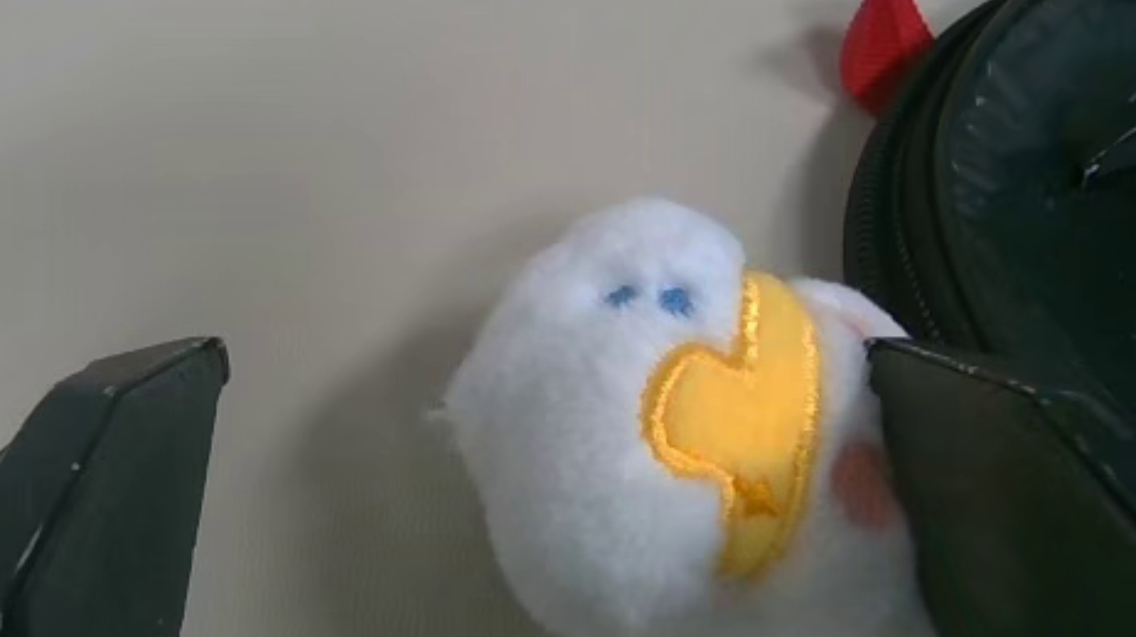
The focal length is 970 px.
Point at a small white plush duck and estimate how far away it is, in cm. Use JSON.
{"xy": [702, 456], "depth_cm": 9.6}
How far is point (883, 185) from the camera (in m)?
0.152
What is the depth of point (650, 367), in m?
0.100
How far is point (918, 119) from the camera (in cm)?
15.5
